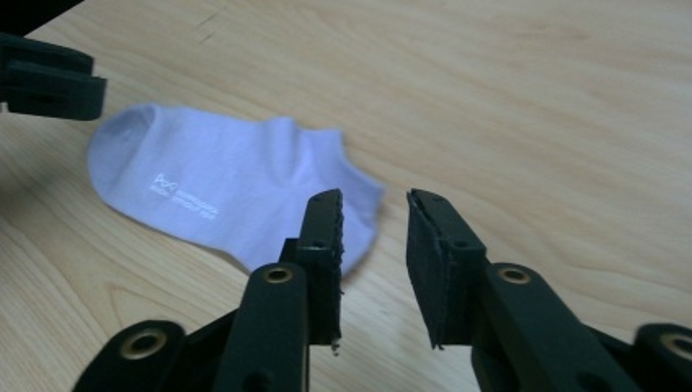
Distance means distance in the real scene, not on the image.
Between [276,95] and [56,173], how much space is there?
0.14m

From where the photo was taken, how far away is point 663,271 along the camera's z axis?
0.14 m

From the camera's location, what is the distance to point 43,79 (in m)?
0.17

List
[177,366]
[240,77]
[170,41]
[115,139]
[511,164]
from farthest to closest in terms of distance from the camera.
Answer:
[170,41], [240,77], [115,139], [511,164], [177,366]

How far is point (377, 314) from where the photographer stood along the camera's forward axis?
148 mm

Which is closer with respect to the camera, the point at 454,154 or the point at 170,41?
the point at 454,154

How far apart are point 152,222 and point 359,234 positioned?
4.29 inches

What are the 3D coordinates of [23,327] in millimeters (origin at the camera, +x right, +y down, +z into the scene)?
(-150, 62, 165)

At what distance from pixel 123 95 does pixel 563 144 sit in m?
0.28

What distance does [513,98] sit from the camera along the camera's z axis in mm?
205

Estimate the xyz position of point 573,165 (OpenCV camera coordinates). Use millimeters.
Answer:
(114, -15, 176)

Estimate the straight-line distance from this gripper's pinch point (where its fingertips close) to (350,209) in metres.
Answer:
0.06

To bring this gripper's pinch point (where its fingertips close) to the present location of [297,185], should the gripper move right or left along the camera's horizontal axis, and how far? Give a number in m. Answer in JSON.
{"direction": "left", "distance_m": 0.033}

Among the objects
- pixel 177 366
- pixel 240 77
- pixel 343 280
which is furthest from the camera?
pixel 240 77

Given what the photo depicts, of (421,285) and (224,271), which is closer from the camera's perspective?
(421,285)

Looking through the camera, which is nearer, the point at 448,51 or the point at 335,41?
the point at 448,51

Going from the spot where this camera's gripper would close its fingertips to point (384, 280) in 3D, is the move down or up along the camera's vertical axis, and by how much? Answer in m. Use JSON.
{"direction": "down", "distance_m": 0.031}

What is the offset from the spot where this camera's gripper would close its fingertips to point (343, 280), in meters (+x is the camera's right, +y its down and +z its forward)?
(-0.010, 0.031, 0.046)

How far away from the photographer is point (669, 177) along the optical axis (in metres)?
0.17

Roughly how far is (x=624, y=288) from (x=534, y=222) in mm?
41

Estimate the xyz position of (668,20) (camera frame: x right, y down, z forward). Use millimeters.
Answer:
(205, -111, 225)

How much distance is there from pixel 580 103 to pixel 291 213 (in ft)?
0.56

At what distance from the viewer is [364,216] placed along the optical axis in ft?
0.55

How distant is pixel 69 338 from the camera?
15.9 centimetres

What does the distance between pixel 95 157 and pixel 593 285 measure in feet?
0.89

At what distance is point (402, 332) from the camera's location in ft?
0.47

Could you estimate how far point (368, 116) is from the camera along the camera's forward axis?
0.692 feet
